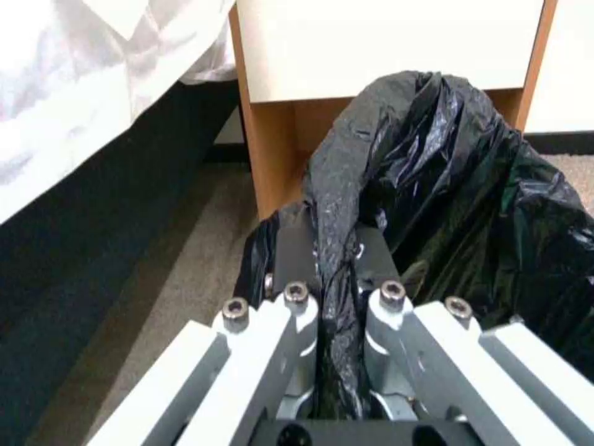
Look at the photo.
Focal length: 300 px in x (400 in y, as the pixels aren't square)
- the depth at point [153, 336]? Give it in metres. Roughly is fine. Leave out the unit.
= 0.55
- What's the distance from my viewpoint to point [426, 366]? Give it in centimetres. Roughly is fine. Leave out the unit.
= 8
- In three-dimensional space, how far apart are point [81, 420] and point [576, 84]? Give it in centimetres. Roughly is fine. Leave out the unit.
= 112
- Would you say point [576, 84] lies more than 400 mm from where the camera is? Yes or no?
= yes
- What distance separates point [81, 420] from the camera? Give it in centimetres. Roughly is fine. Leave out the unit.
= 46
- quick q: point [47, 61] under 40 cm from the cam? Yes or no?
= yes
